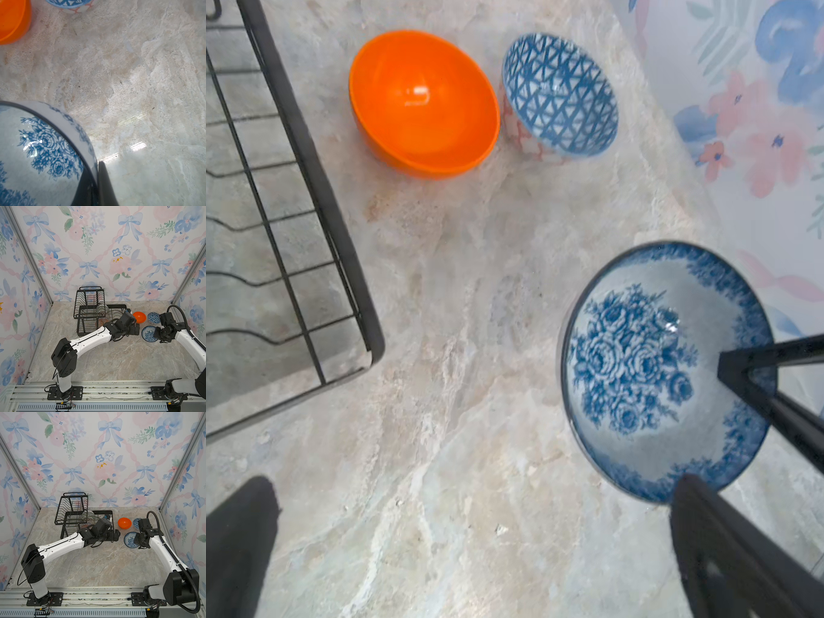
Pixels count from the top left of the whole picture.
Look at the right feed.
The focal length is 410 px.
**How far must the jaws travel forward to reach the level of the blue-and-white floral bowl near [644, 369]?
Options: 0.128 m | 0.036 m | 0.068 m**
0.128 m

**Left of the end effector or right of it, where's the blue-and-white floral bowl near [644, 369]?
Options: left | right**
right

